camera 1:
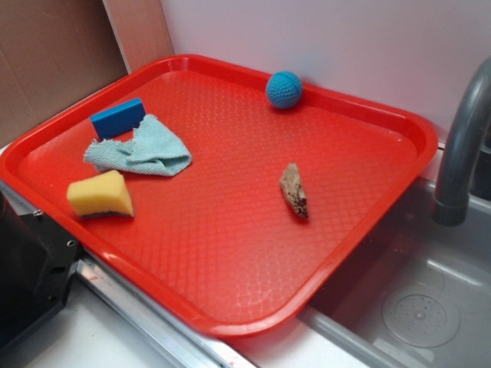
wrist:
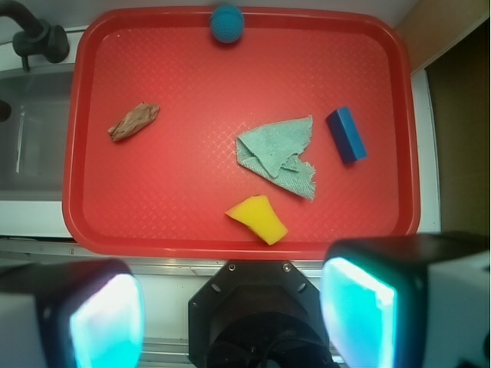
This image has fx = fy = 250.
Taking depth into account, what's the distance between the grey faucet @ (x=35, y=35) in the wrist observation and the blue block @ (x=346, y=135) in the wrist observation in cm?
37.8 cm
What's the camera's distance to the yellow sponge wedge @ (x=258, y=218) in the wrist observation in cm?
25.7 cm
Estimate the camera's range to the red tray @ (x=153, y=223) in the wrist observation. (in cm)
28.4 cm
